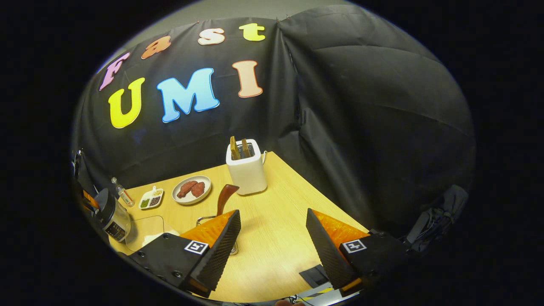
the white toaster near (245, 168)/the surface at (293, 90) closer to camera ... white toaster near (245, 168)
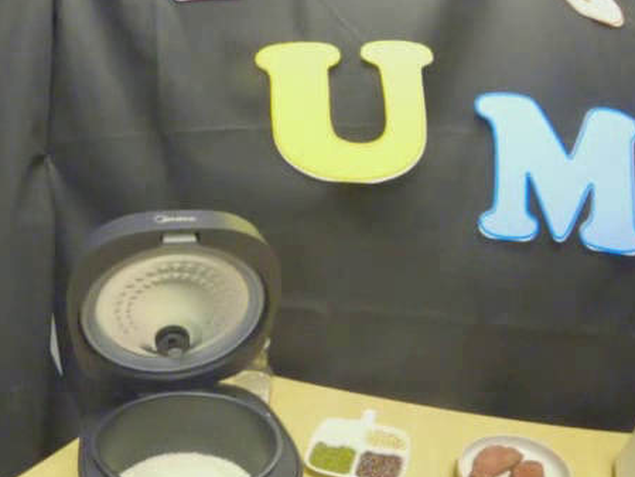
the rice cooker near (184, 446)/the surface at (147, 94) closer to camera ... rice cooker near (184, 446)
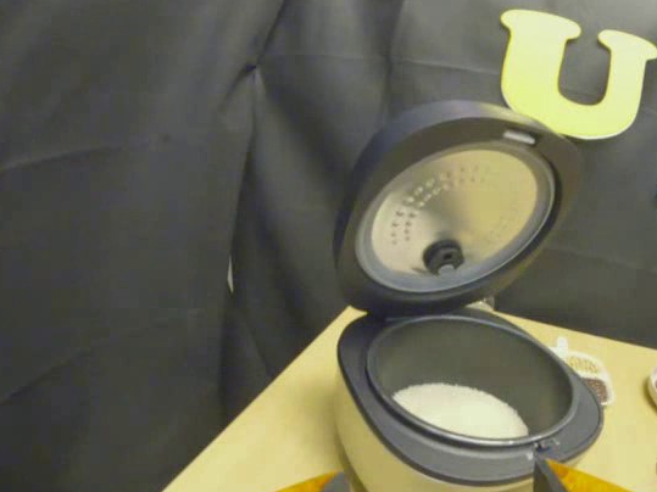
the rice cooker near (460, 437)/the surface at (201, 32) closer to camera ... rice cooker near (460, 437)
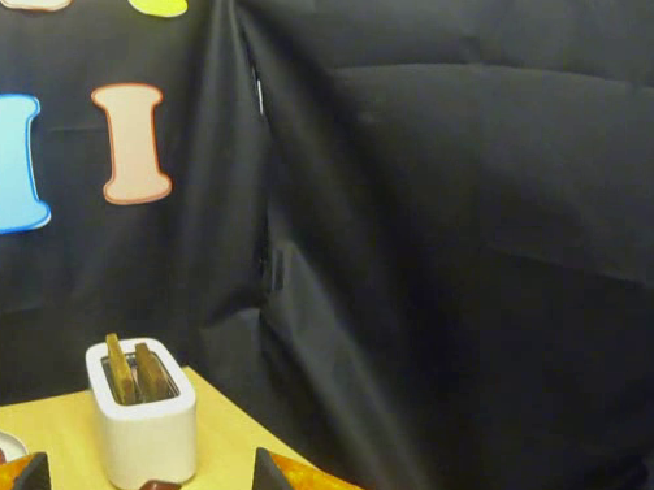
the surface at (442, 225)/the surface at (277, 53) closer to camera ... surface at (442, 225)
